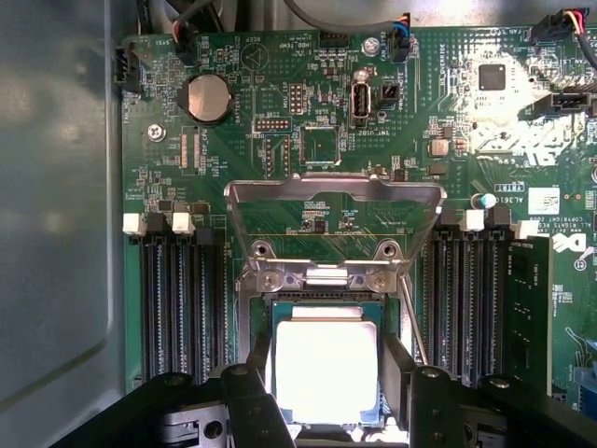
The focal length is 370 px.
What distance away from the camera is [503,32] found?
0.511 ft

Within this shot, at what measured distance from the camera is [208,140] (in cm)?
16.3

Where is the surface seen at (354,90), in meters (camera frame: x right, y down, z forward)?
(0.023, -0.056, 0.148)

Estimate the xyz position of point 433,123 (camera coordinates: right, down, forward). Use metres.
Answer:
(0.059, -0.045, 0.158)

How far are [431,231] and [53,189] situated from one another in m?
0.143

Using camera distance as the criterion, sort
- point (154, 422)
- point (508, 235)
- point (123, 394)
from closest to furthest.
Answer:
1. point (154, 422)
2. point (508, 235)
3. point (123, 394)

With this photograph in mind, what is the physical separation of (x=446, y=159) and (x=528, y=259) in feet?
0.170

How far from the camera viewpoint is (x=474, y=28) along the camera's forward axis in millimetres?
157

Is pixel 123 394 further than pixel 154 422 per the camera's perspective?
Yes

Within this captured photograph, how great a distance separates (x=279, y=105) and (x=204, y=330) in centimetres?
10.6

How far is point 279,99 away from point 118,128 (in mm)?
73

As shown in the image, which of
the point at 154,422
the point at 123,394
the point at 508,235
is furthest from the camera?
the point at 123,394

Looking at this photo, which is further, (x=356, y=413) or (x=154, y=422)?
(x=356, y=413)

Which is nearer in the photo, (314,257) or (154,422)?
(154,422)

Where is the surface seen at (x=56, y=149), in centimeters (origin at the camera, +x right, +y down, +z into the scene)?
(-8.4, -2.7, 12.6)

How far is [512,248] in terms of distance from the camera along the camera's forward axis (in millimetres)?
148

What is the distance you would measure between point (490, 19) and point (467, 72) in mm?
36

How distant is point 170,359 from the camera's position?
16.4 cm

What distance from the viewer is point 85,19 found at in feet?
0.464

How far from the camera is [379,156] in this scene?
0.160 metres

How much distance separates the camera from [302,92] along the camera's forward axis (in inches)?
6.32

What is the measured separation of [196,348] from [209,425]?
0.237ft

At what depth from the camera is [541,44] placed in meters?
0.155
